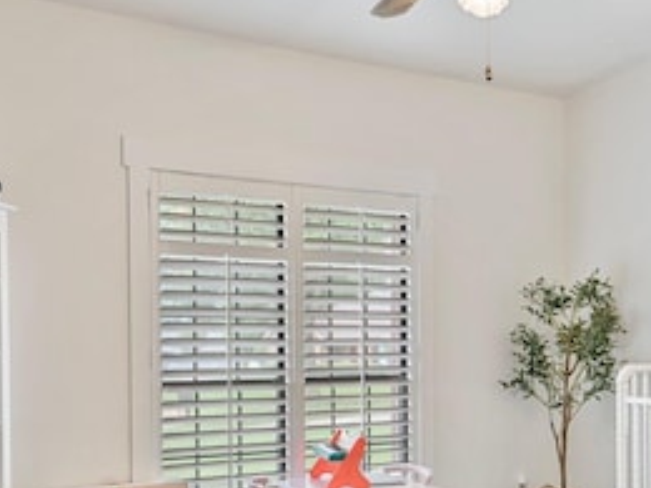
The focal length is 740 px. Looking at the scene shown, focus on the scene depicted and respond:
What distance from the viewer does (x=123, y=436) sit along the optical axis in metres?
3.25

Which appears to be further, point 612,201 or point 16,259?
point 612,201

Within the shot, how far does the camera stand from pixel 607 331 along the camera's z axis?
398 cm

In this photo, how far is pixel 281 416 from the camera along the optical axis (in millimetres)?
3578

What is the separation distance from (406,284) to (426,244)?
0.83 ft

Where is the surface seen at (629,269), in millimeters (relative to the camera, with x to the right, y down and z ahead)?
(1679, 161, 4149)

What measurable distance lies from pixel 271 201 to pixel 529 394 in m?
1.84

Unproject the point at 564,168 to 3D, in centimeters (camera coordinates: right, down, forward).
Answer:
(145, -42, 464)

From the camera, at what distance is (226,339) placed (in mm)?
3513

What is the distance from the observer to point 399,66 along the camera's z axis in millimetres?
4133

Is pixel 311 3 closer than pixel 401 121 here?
Yes

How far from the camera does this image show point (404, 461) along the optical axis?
387 centimetres

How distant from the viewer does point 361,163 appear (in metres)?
4.00

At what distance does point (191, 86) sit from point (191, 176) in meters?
0.42

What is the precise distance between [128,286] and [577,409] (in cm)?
260

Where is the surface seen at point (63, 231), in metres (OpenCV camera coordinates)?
(-1.15, -0.04, 3.26)

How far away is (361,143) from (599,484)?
7.70 ft

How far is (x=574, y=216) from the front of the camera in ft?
14.9

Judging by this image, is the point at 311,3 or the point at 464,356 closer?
the point at 311,3

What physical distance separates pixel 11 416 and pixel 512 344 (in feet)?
8.91

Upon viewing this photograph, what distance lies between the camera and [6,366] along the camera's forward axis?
2.77 metres
